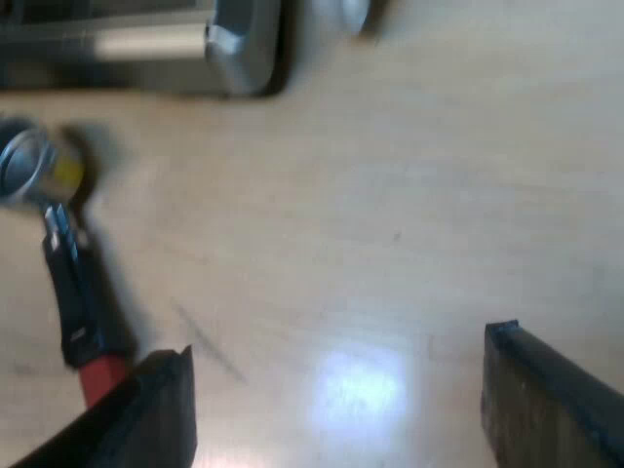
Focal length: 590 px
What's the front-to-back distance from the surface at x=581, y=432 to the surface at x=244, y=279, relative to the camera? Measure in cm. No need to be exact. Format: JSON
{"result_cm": 26}

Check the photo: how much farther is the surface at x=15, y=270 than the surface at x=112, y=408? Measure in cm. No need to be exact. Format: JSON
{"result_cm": 29}

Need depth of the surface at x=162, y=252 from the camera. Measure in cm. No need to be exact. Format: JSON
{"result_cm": 35}

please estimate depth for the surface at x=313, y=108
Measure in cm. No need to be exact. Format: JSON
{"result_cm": 35}

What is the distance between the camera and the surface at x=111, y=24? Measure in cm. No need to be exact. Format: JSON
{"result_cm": 33}

